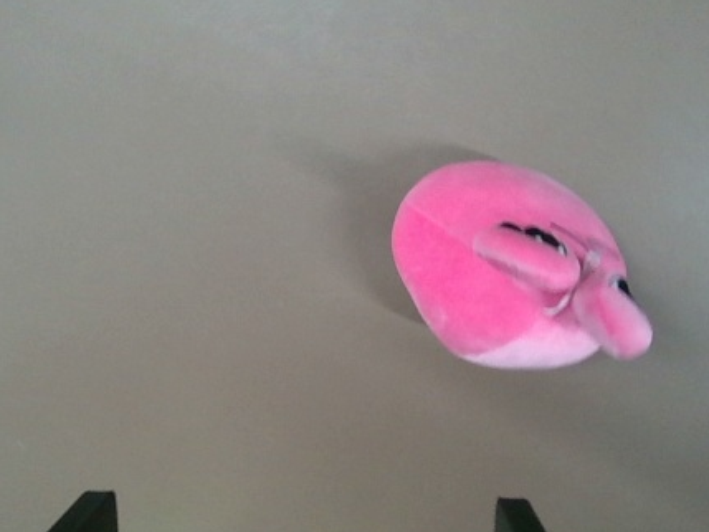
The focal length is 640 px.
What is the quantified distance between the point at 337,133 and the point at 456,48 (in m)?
0.118

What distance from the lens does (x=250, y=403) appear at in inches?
24.12

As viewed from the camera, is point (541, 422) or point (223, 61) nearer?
point (223, 61)

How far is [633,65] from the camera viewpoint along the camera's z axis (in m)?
0.515

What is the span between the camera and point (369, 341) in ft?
1.927

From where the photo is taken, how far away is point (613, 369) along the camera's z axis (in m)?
0.573

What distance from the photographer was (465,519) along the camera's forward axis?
0.619m

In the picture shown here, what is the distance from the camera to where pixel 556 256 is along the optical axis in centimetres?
37.3

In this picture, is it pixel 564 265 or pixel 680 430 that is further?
pixel 680 430

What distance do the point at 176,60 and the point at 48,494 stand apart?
0.466m

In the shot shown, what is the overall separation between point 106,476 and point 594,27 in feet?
2.026

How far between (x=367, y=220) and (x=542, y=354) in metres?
0.195

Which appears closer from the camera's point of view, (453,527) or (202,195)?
(202,195)

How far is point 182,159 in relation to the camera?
0.566m

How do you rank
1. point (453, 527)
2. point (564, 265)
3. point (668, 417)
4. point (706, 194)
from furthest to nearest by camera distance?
point (453, 527)
point (668, 417)
point (706, 194)
point (564, 265)

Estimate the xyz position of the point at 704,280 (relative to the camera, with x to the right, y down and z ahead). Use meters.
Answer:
(0.299, 0.012, 0.548)

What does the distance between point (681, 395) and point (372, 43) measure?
16.19 inches

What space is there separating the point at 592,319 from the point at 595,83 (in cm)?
22.6

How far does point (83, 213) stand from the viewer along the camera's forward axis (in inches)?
23.08

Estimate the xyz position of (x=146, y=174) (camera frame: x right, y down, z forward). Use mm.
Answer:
(-186, -81, 573)

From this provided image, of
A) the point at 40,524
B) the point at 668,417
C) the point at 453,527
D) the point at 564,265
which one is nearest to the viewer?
the point at 564,265

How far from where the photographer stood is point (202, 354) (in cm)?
60.6

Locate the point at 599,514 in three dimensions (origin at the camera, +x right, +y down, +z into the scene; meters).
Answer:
(0.235, 0.240, 0.606)
